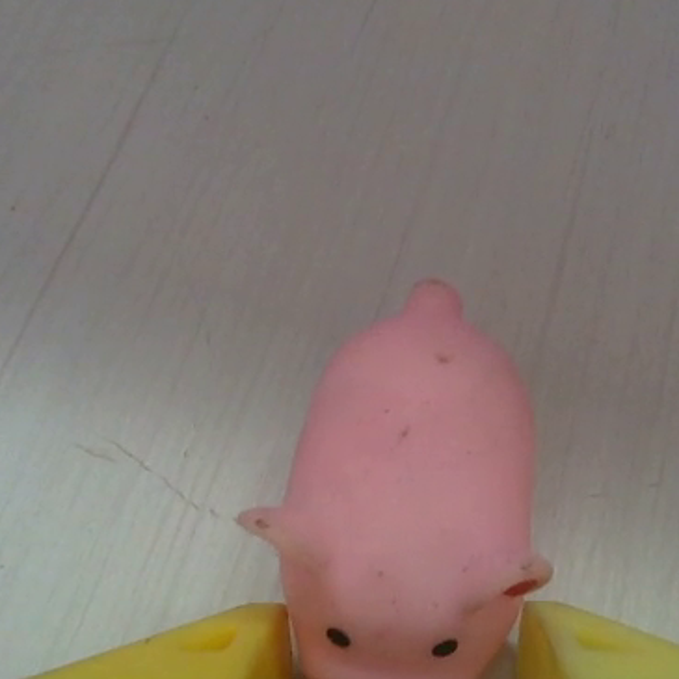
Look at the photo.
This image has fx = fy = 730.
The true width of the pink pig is 3.0 centimeters.
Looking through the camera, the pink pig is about 7.4 centimeters away.
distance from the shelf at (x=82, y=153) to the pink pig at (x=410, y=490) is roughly 9.6 centimeters
